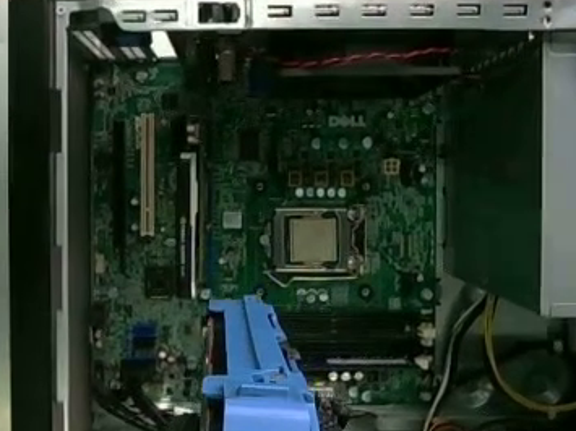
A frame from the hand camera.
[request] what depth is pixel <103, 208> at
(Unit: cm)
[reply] About 45 cm
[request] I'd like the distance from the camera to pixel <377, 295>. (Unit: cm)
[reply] About 47 cm
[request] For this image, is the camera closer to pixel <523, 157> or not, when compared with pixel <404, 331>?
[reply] Yes
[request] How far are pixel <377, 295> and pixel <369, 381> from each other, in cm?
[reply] About 6 cm
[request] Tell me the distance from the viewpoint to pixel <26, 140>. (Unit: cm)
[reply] About 29 cm
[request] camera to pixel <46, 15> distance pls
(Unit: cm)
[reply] About 29 cm
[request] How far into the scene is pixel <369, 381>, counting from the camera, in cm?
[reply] About 47 cm
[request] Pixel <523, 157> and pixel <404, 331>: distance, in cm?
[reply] About 17 cm
